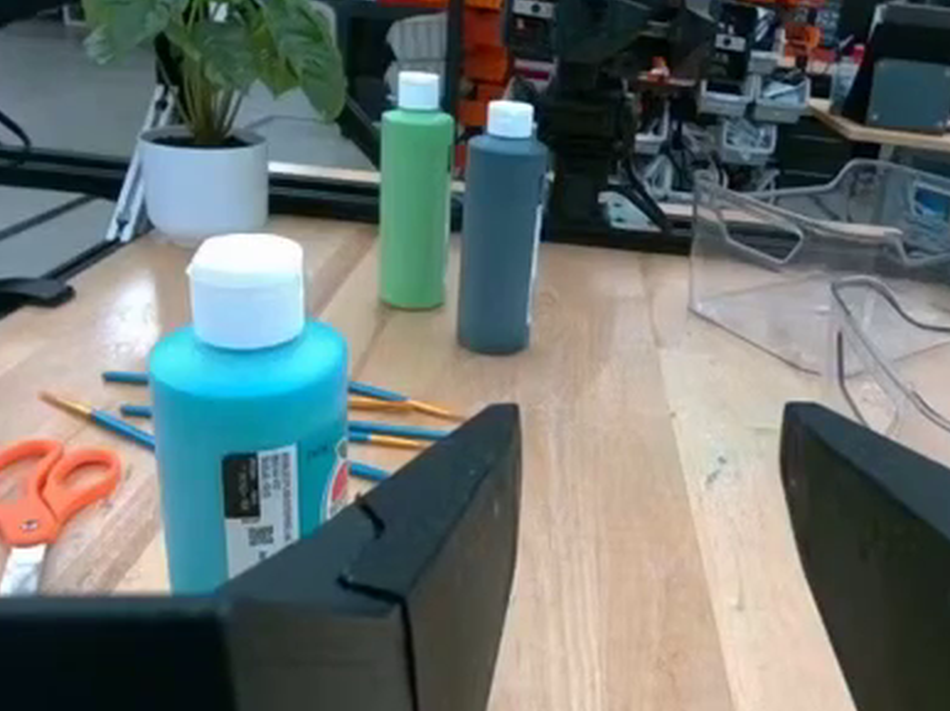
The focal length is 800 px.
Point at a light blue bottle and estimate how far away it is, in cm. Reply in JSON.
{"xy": [249, 441], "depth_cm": 19.5}
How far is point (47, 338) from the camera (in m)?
0.483
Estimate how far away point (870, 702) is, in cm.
8.2
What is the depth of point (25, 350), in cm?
46.4
